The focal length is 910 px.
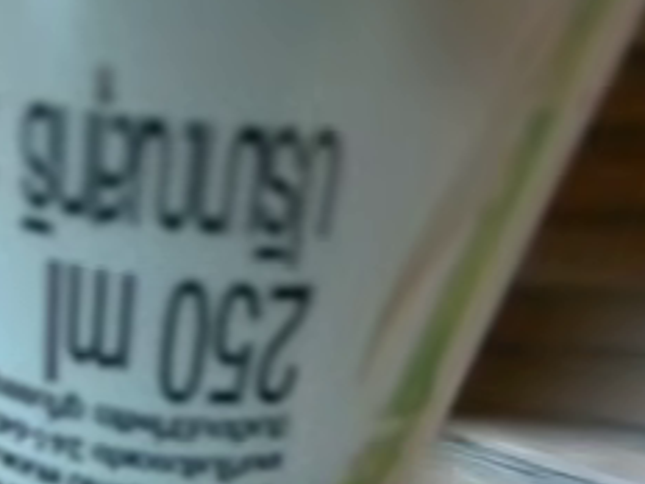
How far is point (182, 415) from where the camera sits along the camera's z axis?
0.052 meters

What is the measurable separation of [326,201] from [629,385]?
57mm

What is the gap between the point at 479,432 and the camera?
104 mm

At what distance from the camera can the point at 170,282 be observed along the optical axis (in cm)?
4.9

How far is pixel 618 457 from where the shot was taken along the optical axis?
0.328 feet

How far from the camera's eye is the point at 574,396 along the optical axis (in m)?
0.099

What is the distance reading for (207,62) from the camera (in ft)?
0.151

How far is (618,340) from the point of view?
9.5 cm

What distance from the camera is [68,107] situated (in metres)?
0.045

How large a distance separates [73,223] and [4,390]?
0.012 metres

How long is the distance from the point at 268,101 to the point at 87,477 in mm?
24

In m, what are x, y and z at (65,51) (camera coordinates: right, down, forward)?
(-0.013, -0.010, 0.044)

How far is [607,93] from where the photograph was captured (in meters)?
0.086

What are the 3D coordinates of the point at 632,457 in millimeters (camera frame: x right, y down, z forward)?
(30, 22, 100)

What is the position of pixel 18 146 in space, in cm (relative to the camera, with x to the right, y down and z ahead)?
(-1.6, -0.5, 4.6)
